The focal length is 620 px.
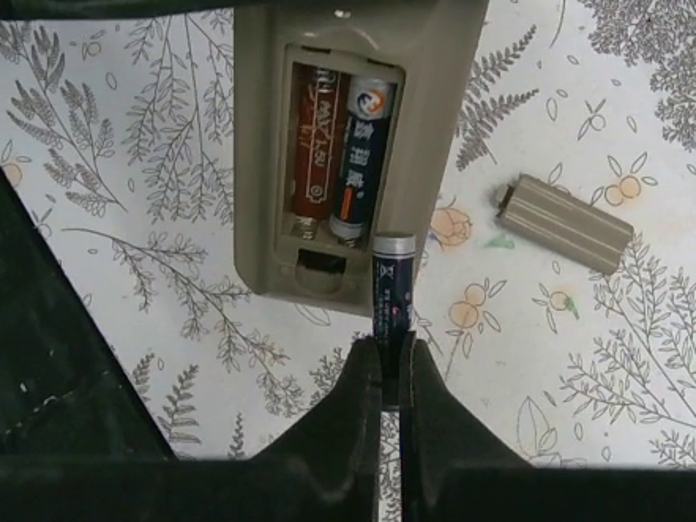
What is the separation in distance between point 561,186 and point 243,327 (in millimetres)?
151

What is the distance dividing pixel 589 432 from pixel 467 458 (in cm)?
20.8

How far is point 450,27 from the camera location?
11.4 centimetres

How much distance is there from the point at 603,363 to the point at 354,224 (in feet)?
0.539

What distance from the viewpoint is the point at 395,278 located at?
136mm

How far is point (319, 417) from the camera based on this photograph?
9.6 cm

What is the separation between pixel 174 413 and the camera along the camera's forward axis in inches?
10.84

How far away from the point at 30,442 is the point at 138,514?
28.9 cm

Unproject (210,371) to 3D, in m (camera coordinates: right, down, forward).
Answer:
(-0.059, 0.048, 0.275)

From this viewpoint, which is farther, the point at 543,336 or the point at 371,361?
the point at 543,336

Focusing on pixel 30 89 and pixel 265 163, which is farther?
pixel 30 89

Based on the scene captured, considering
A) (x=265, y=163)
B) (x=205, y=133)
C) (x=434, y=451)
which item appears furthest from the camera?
(x=205, y=133)

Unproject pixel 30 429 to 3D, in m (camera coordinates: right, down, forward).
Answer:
(-0.140, 0.075, 0.284)

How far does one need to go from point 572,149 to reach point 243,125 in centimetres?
17.5

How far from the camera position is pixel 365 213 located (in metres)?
0.146

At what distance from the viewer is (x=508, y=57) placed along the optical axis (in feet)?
0.877

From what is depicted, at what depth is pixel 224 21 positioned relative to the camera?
0.280m

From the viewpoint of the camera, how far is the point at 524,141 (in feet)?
0.871

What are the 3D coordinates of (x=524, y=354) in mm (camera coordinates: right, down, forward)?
(77, 40, 262)

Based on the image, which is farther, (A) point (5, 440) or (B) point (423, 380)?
(A) point (5, 440)

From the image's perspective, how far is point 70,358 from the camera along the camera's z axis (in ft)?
0.930

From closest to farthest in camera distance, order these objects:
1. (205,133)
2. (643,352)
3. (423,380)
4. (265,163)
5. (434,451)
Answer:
(434,451) → (423,380) → (265,163) → (643,352) → (205,133)

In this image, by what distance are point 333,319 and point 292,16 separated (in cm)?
17.0
